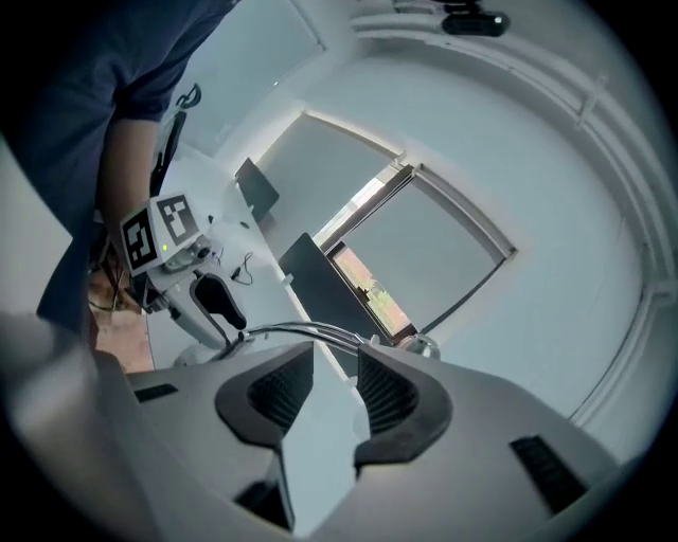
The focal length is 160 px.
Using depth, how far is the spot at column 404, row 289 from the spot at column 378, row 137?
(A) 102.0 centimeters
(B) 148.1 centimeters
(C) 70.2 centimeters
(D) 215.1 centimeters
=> A
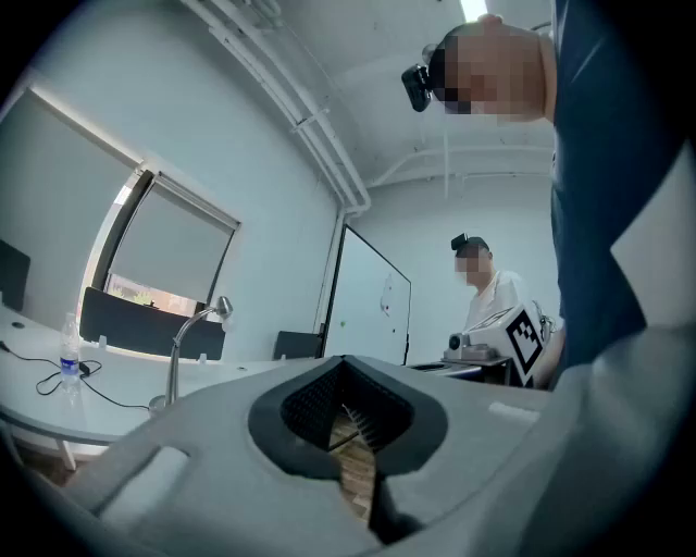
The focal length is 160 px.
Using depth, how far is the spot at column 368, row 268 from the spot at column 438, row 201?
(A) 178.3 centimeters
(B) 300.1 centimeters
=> A
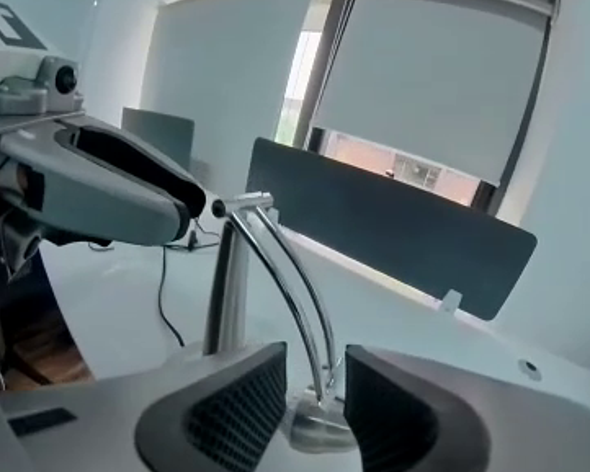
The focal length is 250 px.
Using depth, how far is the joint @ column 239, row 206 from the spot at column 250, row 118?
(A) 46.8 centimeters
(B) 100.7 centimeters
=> B
